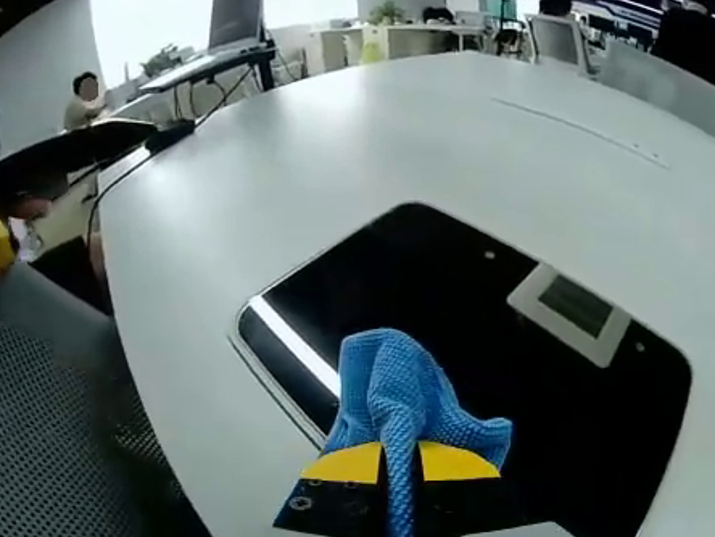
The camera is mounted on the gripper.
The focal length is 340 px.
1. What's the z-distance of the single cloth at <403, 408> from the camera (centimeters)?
Around 10.8 cm
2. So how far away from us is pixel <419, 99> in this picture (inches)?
Around 19.3 in
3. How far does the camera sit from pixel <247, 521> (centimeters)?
Around 10.7 cm
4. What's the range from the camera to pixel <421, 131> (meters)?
Around 0.375 m
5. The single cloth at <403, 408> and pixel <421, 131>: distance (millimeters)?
Around 345 mm
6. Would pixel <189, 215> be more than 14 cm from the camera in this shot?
Yes
